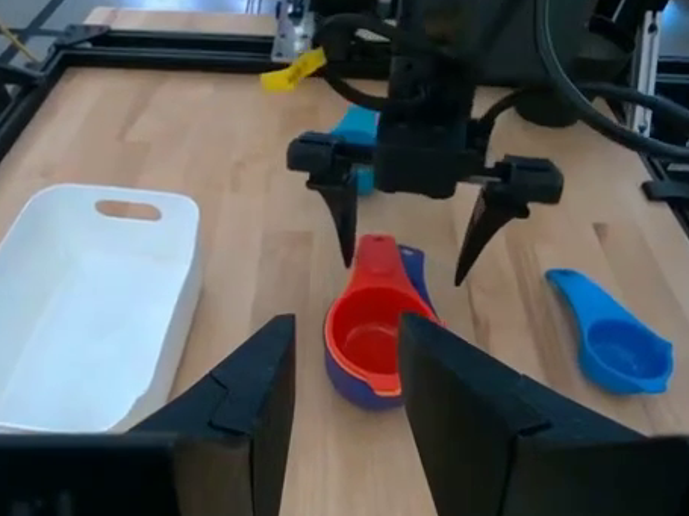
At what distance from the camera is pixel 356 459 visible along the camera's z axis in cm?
34.2

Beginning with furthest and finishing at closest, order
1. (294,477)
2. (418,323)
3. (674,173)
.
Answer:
(674,173) > (294,477) > (418,323)

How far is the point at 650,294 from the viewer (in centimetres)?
45.9

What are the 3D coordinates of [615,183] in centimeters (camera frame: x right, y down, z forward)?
(29.4, -8.1, 55.8)

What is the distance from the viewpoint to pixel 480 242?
35.0cm

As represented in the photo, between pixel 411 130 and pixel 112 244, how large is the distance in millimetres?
281

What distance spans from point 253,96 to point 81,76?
23.6 centimetres

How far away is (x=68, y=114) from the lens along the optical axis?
565mm

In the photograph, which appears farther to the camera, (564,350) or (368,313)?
(564,350)

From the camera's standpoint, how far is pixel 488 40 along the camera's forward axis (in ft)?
0.785

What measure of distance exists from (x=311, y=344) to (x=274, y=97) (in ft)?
1.170

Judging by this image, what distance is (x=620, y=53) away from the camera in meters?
0.562

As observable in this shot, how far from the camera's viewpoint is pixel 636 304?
45.0 cm

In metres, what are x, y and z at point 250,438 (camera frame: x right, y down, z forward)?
(-0.012, 0.022, 0.060)

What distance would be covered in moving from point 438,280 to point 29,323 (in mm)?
343

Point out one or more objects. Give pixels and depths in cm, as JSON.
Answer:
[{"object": "red handle", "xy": [377, 261], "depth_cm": 39.1}]

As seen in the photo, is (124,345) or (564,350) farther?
(564,350)

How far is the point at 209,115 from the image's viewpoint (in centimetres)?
58.4
